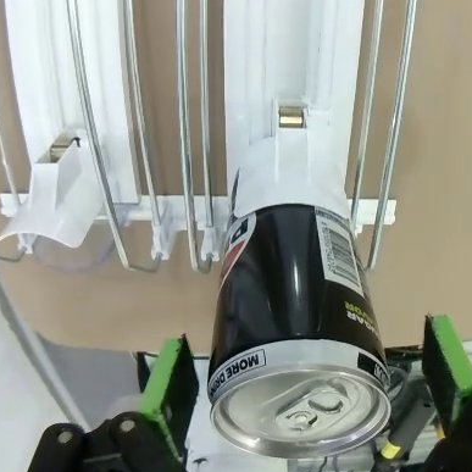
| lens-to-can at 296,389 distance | 4.3 inches. |
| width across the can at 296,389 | 1.9 inches. |
